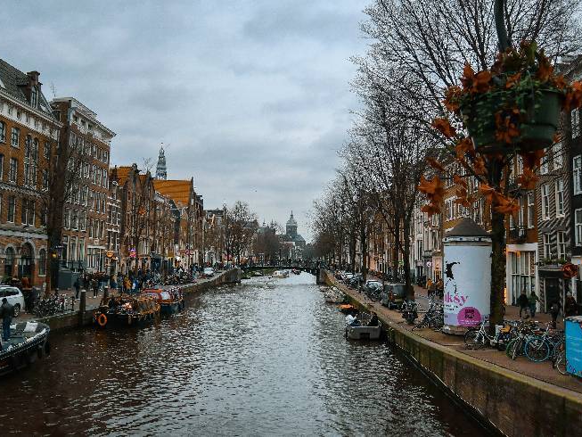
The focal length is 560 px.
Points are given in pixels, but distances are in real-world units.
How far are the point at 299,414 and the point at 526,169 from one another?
515 inches

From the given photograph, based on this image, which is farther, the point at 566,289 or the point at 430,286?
the point at 430,286

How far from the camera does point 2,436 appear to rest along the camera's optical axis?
13922mm

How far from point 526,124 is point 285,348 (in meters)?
24.7

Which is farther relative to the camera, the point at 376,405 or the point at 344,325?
the point at 344,325

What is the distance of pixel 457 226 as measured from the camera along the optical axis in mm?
25143

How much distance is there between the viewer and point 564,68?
84.8 feet

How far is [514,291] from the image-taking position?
1614 inches

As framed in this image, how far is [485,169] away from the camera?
6516mm

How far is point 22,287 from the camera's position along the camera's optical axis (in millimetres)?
34910

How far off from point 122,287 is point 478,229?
120 ft

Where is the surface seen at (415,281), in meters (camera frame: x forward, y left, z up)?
(71.12, -15.82, -7.98)

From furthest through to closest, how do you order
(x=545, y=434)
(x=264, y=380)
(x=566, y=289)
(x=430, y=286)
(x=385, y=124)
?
(x=430, y=286), (x=566, y=289), (x=385, y=124), (x=264, y=380), (x=545, y=434)

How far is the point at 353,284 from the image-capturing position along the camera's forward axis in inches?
2651

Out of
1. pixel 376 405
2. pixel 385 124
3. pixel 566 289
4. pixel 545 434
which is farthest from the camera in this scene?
pixel 566 289

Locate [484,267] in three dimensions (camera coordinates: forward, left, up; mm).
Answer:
(24394, -8396, -2111)

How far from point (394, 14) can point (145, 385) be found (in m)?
17.5

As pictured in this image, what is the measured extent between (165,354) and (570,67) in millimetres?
25517

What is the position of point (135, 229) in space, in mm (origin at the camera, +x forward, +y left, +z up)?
(60944, 17037, -1226)

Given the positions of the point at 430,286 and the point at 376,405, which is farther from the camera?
the point at 430,286

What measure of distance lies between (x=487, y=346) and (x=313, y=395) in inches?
264

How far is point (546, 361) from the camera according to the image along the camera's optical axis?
16.8m

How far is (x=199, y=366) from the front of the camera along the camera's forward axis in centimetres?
2377
